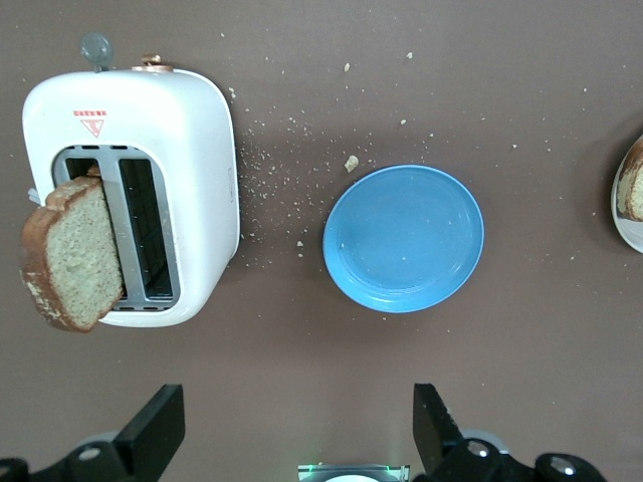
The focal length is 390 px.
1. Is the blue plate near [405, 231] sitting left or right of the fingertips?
Right.
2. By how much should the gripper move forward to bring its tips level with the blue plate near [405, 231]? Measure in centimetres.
33.5 centimetres.
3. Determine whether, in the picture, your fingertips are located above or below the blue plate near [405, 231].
Below.
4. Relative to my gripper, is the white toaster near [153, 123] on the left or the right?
Left.
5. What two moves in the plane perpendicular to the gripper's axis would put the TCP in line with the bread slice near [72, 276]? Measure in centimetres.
Left 17.5 centimetres and up 2.9 centimetres.
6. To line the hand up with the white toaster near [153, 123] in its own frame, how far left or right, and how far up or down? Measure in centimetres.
Left 11.8 centimetres and up 14.2 centimetres.
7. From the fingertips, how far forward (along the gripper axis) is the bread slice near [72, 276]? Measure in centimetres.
12.1 centimetres.
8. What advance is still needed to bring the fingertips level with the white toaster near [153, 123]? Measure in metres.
0.138 metres.
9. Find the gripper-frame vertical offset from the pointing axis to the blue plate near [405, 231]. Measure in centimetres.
Up 5.0 centimetres.
